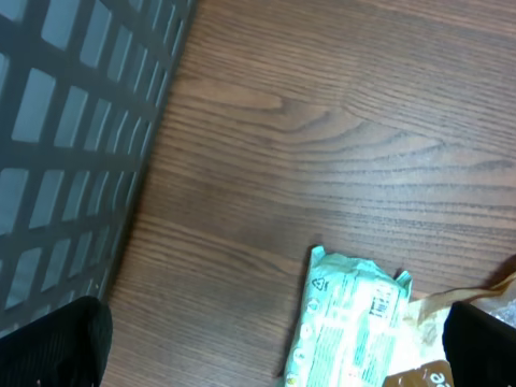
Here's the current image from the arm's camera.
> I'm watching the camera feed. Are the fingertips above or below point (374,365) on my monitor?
above
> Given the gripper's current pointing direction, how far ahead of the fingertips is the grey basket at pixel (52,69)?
6.8 cm
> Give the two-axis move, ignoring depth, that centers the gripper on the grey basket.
left 8.3 cm, then up 5.7 cm
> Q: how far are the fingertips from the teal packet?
17.9 cm
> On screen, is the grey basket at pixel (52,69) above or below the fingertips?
above
